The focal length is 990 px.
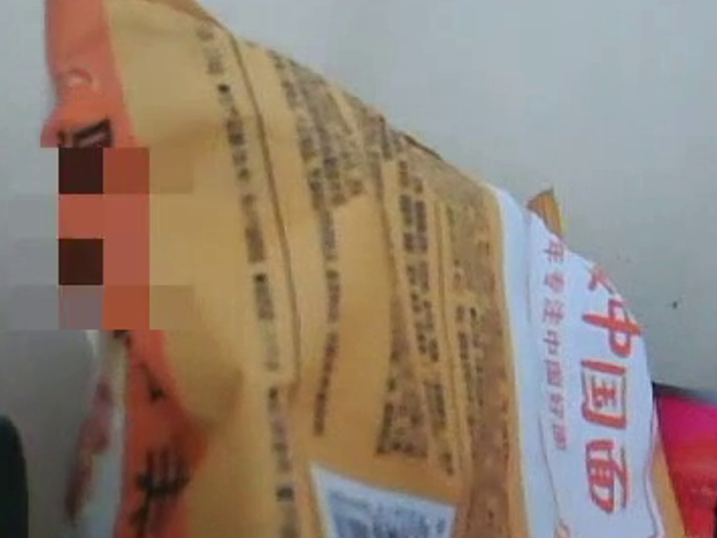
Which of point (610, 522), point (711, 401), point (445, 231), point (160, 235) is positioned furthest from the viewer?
point (711, 401)

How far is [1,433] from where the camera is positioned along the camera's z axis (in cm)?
11.2

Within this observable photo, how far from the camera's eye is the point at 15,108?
18.3 cm

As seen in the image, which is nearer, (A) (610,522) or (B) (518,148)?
(A) (610,522)

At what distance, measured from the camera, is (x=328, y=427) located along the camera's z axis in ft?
0.33

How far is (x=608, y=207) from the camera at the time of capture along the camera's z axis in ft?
0.81

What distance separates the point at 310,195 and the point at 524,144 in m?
0.14

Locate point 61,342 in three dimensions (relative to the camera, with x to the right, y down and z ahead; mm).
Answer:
(-55, 13, 187)

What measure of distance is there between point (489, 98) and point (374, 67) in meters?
0.03

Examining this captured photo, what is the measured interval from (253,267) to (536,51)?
6.14 inches

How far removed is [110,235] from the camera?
9.8cm

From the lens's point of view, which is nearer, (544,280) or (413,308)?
(413,308)

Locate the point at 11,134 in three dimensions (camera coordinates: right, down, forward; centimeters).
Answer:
(-6.3, -2.4, 18.2)

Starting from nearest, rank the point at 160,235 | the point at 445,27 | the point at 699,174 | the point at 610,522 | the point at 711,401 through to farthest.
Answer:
the point at 160,235, the point at 610,522, the point at 711,401, the point at 445,27, the point at 699,174

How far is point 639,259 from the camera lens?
0.25 metres

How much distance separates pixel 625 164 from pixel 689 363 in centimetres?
5.5

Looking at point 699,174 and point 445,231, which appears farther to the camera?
point 699,174

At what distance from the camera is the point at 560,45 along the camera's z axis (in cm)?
23.9

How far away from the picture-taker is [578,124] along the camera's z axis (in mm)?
242

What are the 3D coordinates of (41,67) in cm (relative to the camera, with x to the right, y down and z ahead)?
(-5.8, -3.7, 18.5)

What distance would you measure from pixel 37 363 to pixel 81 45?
0.10 meters

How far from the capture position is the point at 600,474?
15.4cm
